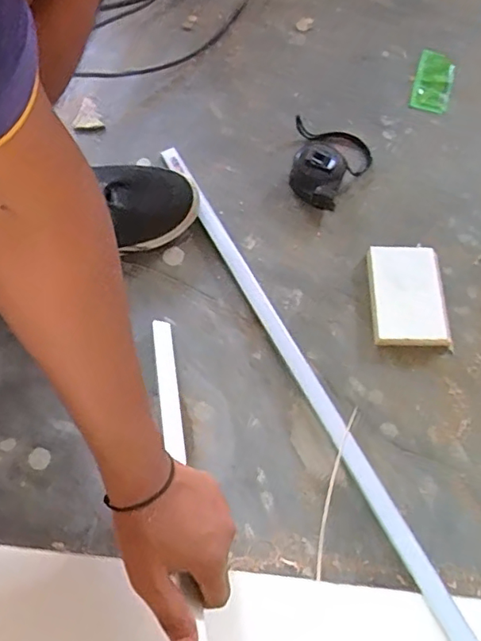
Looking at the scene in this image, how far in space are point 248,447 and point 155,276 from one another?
0.196 metres

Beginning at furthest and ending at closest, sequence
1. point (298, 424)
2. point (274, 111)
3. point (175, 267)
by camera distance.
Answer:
1. point (274, 111)
2. point (175, 267)
3. point (298, 424)

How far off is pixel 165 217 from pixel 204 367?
158mm

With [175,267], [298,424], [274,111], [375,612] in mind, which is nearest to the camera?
[375,612]

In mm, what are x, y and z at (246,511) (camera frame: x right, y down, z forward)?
(5, 167, 497)

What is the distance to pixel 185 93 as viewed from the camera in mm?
652

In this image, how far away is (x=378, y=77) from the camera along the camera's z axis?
64.3 centimetres

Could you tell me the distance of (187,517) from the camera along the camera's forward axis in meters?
0.399

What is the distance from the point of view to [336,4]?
0.683 meters

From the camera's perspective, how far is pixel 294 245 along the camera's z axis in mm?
582

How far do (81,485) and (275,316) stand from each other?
0.240m

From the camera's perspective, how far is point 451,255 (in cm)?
57.4

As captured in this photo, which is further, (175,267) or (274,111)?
(274,111)

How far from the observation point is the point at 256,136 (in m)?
0.627

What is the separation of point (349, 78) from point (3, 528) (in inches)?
23.81

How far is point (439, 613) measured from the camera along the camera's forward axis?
17.92 inches

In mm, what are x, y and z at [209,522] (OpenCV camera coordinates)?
(-22, 145, 405)

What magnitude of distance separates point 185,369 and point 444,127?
40.3 centimetres

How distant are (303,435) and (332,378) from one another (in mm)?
63

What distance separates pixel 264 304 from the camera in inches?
21.76

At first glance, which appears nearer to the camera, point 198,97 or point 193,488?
point 193,488

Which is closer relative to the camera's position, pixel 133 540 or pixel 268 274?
pixel 133 540

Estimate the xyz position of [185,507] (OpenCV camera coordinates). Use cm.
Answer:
(-4.0, 13.4, 40.4)
